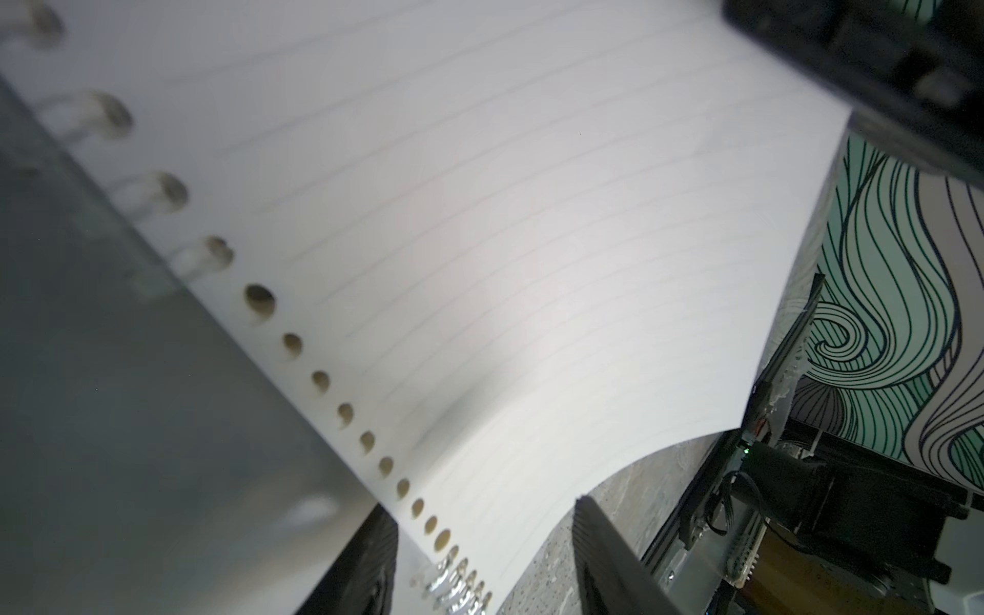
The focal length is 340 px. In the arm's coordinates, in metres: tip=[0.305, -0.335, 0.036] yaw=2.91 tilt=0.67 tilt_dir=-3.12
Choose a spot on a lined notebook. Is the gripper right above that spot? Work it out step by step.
Lined notebook: at (479, 208)
Where the gripper would land: (442, 457)
Gap right in the picture: about 0.007 m
Gap up in the picture: about 0.074 m
Picture right, in the arm's axes = (cos(yaw), sin(yaw)) = (cos(2.91), sin(2.91)) = (-0.973, 0.230)
Picture up, in the arm's axes = (-sin(yaw), cos(yaw)) = (-0.230, -0.973)
Move = gap right * picture right + gap up * picture up = 0.007 * (-0.973, 0.230) + 0.074 * (-0.230, -0.973) = (-0.024, -0.070) m
Goal = tip + move = (0.305, -0.335) + (-0.024, -0.070) = (0.281, -0.405) m
Length of the move = sqrt((-0.024)^2 + (-0.070)^2) = 0.074 m
Lined up (within 0.02 m)? 0.074 >= 0.02, so no
